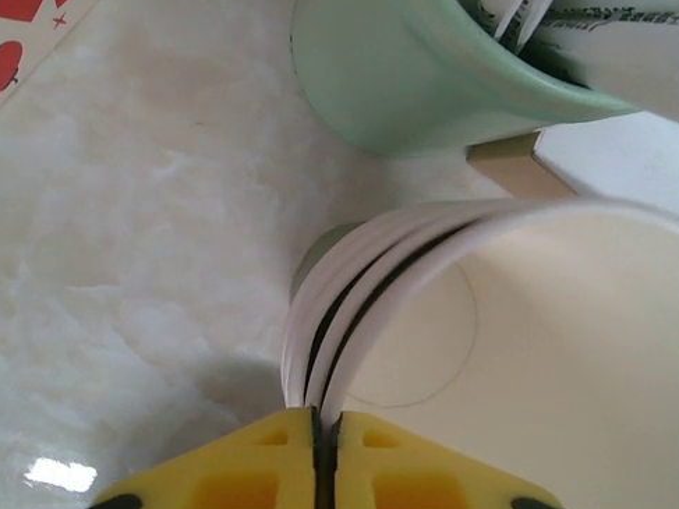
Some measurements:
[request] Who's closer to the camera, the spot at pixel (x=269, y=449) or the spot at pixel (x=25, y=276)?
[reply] the spot at pixel (x=269, y=449)
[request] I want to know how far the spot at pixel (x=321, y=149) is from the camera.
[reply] 254 mm
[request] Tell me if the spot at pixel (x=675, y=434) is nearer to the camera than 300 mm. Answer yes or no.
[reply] yes
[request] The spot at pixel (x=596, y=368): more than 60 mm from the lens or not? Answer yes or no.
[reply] yes
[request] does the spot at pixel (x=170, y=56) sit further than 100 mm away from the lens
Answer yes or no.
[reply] yes
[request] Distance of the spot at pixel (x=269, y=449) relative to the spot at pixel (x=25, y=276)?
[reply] 206 mm
